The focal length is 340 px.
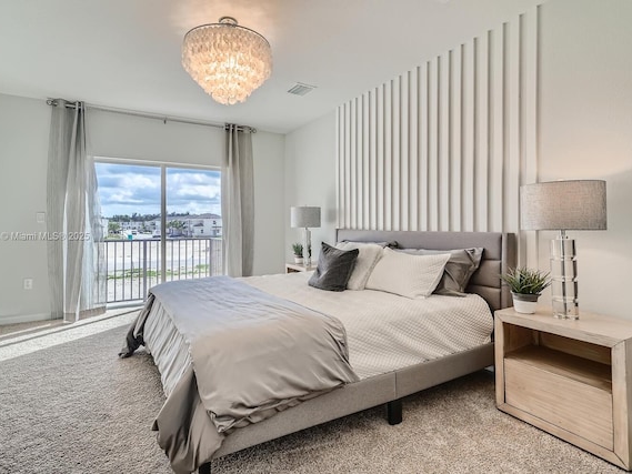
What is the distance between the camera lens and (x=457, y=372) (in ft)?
7.53

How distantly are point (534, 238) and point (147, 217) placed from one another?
15.2ft

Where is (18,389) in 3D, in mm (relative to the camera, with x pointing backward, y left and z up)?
(-2345, 2095, -1070)

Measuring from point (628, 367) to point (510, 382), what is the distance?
61cm

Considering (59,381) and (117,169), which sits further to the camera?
(117,169)

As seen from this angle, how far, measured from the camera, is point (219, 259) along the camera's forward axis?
5.40 meters

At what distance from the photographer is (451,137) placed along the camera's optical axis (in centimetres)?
303

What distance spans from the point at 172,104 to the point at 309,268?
265 cm

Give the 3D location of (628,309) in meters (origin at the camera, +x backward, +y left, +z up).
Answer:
(-2.10, -1.84, -0.43)

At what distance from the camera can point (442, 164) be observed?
3.11 metres

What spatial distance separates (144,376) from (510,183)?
311 centimetres

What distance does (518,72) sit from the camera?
101 inches

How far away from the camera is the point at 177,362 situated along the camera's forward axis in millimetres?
1743

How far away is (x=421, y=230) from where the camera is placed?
3.32 metres

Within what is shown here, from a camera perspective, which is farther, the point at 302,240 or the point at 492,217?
the point at 302,240

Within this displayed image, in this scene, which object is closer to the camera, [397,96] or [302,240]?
[397,96]

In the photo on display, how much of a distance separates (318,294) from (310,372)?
97cm

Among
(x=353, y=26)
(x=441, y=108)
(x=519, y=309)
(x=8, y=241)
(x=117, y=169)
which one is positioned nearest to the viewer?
(x=519, y=309)

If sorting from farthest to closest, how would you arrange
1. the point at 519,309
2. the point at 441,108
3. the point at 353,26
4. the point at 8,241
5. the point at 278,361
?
the point at 8,241 → the point at 441,108 → the point at 353,26 → the point at 519,309 → the point at 278,361

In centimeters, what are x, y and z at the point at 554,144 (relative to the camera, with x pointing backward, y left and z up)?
(-240, -162, 63)

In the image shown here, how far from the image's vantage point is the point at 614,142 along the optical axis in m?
2.14

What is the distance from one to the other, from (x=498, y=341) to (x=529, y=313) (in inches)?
9.9

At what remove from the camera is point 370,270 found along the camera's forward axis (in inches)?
114
